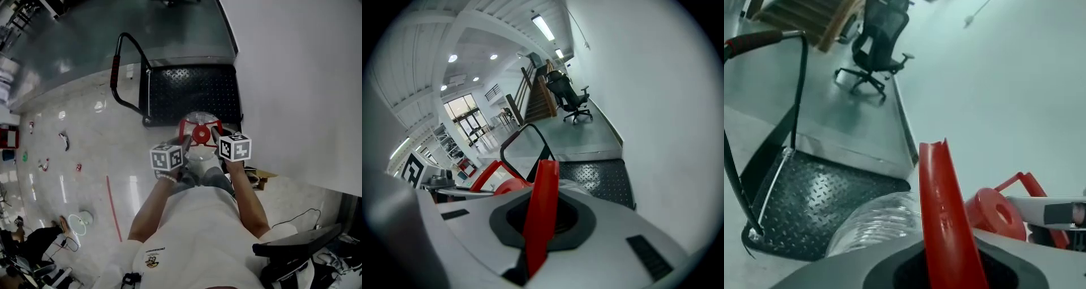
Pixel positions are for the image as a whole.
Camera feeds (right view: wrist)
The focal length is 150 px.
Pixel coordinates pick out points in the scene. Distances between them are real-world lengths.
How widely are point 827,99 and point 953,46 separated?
49.97 inches

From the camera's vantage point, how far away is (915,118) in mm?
1476

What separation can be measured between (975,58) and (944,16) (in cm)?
153.4

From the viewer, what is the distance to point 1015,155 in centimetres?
55.1

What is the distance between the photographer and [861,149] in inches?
41.29

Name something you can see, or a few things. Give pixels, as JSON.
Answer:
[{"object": "red handle", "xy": [944, 225]}]

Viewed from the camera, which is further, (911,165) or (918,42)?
(918,42)

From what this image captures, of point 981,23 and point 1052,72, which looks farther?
point 981,23

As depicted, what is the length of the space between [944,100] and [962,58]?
0.43 meters

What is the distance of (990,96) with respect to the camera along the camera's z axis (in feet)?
2.58

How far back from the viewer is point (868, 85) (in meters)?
1.99

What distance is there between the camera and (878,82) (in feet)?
6.37

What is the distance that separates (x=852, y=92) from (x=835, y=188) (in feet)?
3.56

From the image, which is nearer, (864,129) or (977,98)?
(977,98)

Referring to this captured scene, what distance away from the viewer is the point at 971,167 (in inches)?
29.49

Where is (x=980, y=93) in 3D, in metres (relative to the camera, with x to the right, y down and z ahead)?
(0.460, -0.334, 0.863)

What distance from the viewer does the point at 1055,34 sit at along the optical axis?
1.596ft

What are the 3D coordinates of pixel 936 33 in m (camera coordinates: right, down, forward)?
(0.358, -1.532, 1.843)
